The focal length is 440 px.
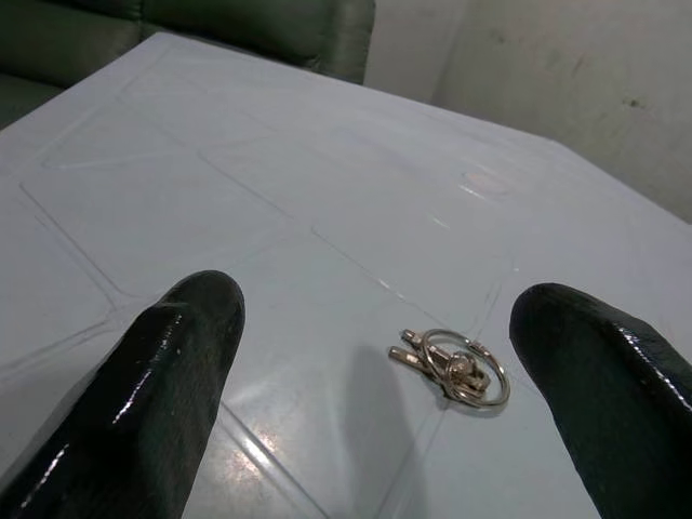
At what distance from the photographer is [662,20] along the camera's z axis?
859mm

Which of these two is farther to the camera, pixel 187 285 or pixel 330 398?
pixel 330 398

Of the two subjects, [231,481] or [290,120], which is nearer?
[231,481]

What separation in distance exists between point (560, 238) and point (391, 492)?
1.023 ft

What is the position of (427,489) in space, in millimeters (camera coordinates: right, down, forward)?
(22, 69, 129)

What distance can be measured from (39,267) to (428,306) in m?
0.16

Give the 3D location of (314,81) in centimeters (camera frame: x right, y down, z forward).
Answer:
(-5.9, -26.6, 66.1)

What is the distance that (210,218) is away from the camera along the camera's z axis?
0.23m

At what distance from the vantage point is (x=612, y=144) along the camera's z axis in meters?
0.92

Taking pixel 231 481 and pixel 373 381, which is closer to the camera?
pixel 231 481

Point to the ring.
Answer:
(454, 368)

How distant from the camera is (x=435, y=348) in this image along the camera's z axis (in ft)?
0.60

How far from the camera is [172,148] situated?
0.941 feet

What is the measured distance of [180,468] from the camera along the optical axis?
0.07 m

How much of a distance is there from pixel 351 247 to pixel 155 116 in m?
0.20

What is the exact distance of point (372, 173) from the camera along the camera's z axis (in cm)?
37.1

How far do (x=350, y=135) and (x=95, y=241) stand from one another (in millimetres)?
318

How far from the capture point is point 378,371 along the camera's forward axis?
16.5 centimetres
